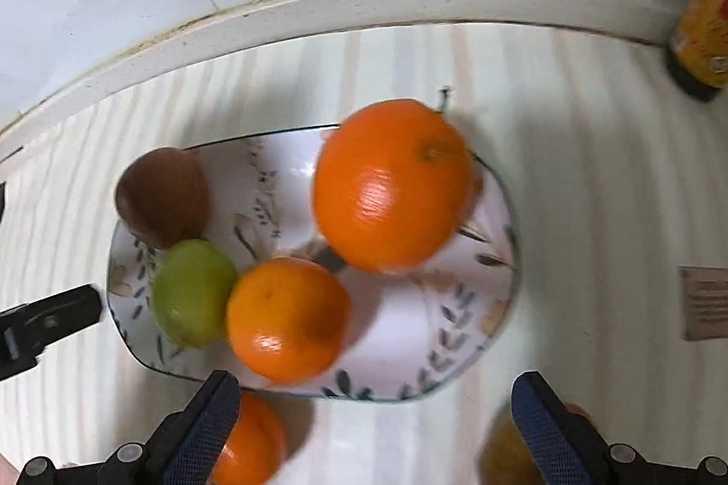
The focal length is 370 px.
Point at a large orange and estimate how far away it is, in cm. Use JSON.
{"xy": [392, 183], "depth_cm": 14.7}
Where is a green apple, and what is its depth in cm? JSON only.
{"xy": [193, 292], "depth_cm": 17.7}
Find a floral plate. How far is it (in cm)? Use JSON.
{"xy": [474, 304], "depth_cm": 18.9}
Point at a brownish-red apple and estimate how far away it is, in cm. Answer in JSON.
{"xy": [163, 195], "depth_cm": 19.1}
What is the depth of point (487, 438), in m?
0.188
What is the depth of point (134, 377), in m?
0.237
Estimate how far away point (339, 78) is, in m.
0.254
